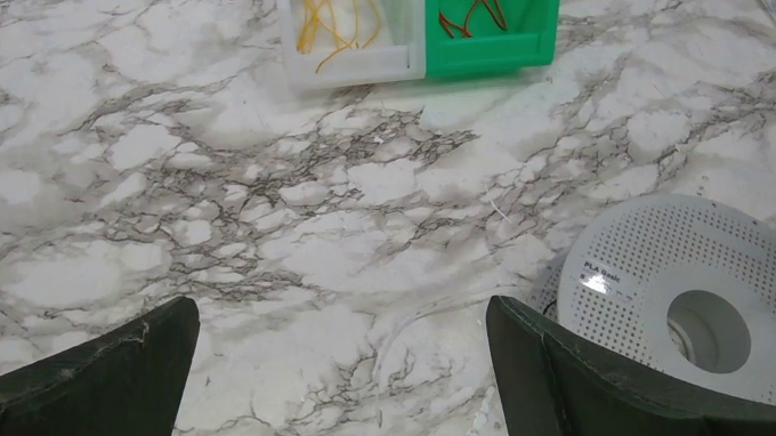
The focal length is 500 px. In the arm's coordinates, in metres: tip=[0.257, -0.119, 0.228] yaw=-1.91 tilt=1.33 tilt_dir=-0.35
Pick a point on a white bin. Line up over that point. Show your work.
White bin: at (389, 62)
Going straight down, the gripper lands at: (337, 410)
Offset right in the picture ≈ 0.037 m
Offset up in the picture ≈ 0.282 m
Picture right, in the arm's axes = (cos(yaw), sin(yaw)) = (cos(-1.91), sin(-1.91)) = (-0.333, -0.943)
Picture up, in the arm's axes = (-sin(yaw), cos(yaw)) = (0.943, -0.333)
Move = offset right × picture right + offset up × picture up = 0.037 × (-0.333, -0.943) + 0.282 × (0.943, -0.333) = (0.254, -0.129) m
New position = tip + move = (0.257, -0.119) + (0.254, -0.129) = (0.511, -0.248) m
Distance to move = √(0.254² + (-0.129)²) = 0.285 m
Lined up to begin with (within 0.02 m)? 0.285 ≥ 0.02, so no
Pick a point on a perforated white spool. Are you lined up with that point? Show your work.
Perforated white spool: at (671, 244)
Going straight down, the gripper lands at: (337, 410)
Offset right in the picture ≈ 0.227 m
Offset up in the picture ≈ 0.100 m
Picture right, in the arm's axes = (cos(yaw), sin(yaw)) = (cos(-1.91), sin(-1.91)) = (-0.333, -0.943)
Picture up, in the arm's axes = (-sin(yaw), cos(yaw)) = (0.943, -0.333)
Move = offset right × picture right + offset up × picture up = 0.227 × (-0.333, -0.943) + 0.100 × (0.943, -0.333) = (0.019, -0.247) m
New position = tip + move = (0.257, -0.119) + (0.019, -0.247) = (0.276, -0.366) m
Distance to move = √(0.019² + (-0.247)²) = 0.248 m
Lined up (within 0.02 m)? 0.248 ≥ 0.02, so no
